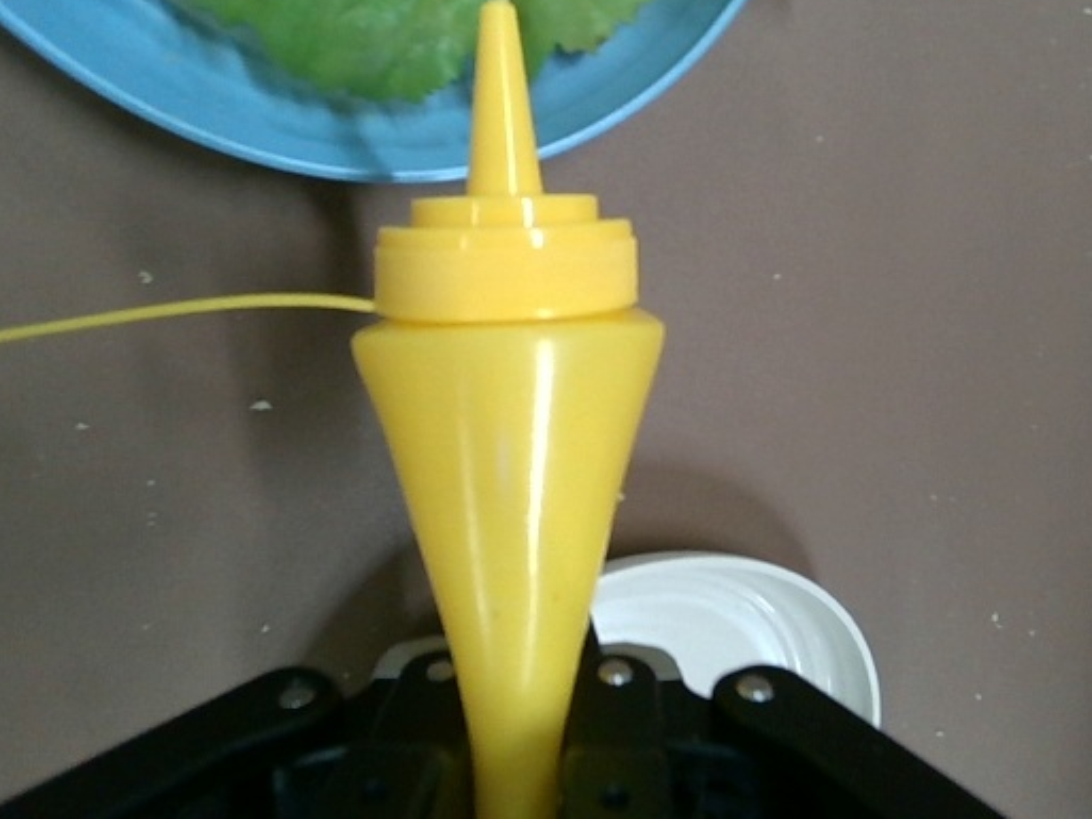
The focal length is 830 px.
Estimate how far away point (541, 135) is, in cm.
19.5
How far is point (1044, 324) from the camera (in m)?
0.313
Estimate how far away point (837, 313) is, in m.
0.273
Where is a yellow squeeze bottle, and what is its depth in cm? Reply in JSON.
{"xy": [507, 362], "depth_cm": 10.7}
